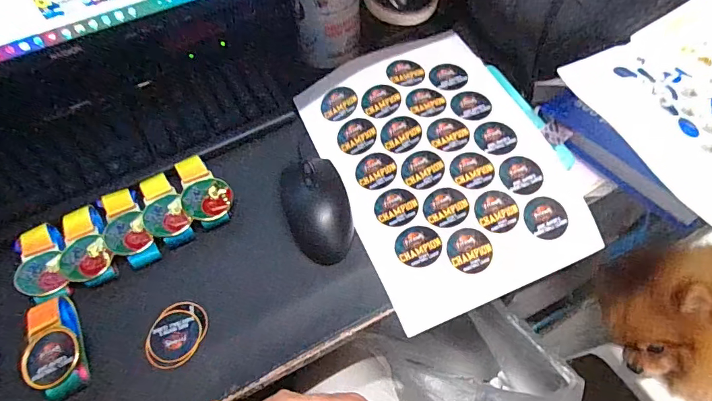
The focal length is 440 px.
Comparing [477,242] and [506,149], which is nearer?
[477,242]

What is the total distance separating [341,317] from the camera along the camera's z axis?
37.5cm

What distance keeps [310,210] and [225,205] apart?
0.282ft

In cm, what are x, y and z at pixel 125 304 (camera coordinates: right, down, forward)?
(-20.7, 9.4, 38.8)

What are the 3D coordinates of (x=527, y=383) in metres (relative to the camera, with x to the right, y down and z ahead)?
(0.242, 0.260, 0.610)

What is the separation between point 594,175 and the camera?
1.434 ft

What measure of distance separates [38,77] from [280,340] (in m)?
0.378

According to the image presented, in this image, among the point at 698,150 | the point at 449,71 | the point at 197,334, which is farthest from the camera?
the point at 449,71

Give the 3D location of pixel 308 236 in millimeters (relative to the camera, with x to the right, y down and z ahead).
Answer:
(-44, 34, 411)

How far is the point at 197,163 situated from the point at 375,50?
24.0 centimetres

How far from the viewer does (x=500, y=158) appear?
436 millimetres

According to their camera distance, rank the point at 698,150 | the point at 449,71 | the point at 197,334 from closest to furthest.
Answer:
the point at 197,334 < the point at 698,150 < the point at 449,71

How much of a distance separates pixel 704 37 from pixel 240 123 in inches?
20.17

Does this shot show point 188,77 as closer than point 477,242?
No

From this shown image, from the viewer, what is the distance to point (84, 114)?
0.484 meters

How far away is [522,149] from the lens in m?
0.441

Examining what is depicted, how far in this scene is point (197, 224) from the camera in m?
0.420

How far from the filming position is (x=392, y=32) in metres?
0.527

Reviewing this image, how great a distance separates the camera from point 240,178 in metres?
0.448

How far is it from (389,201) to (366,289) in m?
0.093

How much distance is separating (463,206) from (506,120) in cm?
11.1

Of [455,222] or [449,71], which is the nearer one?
[455,222]

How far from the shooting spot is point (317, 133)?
48.3cm
